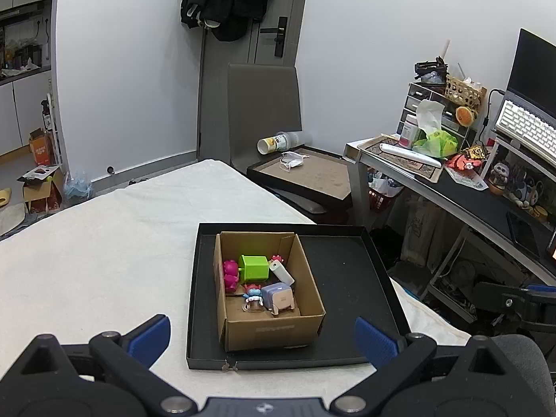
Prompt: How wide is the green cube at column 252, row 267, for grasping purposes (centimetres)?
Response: 5.8 cm

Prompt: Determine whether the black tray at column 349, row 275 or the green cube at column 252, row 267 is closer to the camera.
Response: the green cube

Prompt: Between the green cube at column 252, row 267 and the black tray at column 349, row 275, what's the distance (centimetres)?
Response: 23.9 cm

